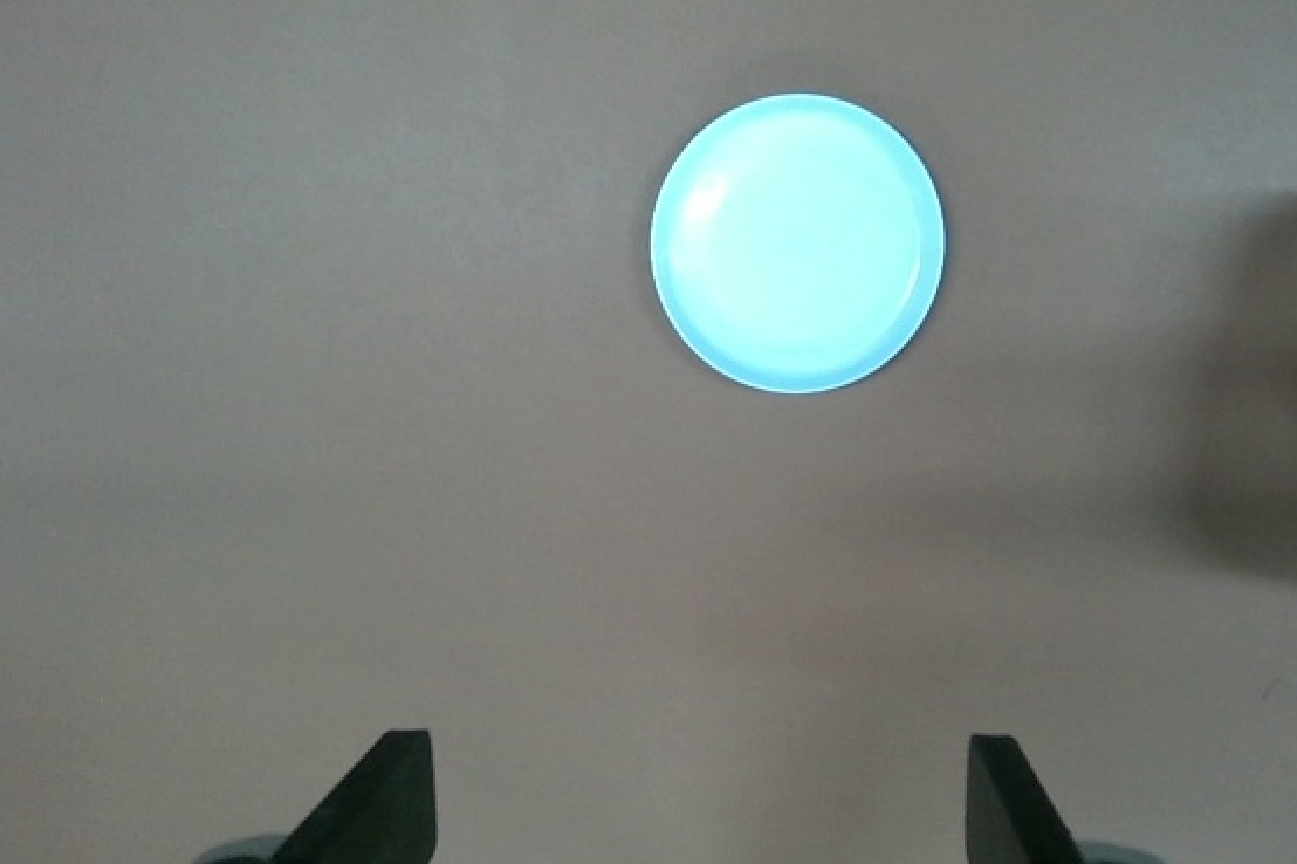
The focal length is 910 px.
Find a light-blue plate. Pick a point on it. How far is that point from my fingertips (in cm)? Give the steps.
Where the fingertips would meet: at (699, 786), depth ≈ 16.4 cm
Light-blue plate: at (799, 240), depth ≈ 58.4 cm
Ahead = object depth − fingertip depth = 58.4 − 16.4 = 42.0 cm
Right of the fingertips ≈ 3.8 cm
Down from the fingertips ≈ -19.3 cm
Straight-line distance = √(ahead² + right² + down²) = √(42.0² + 3.8² + (-19.3)²) = 46.4 cm
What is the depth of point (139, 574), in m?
0.661
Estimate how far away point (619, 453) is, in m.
0.626
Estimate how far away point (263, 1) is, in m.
0.575
